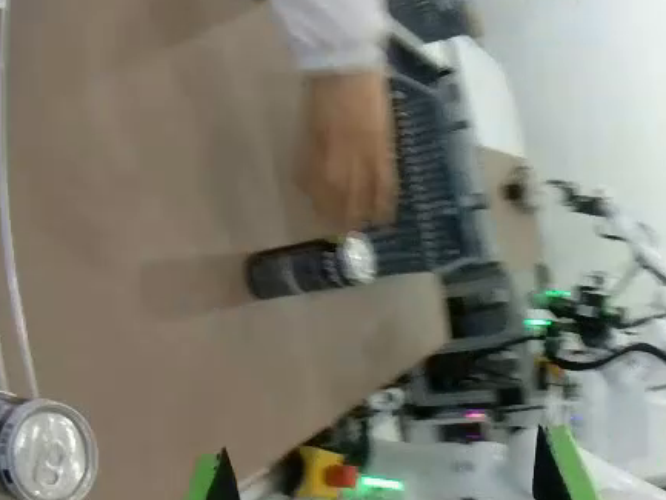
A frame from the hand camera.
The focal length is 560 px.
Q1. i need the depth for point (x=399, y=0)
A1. 1.28 meters.

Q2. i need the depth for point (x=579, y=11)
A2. 3.70 meters.

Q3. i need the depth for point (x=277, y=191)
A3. 0.71 meters.

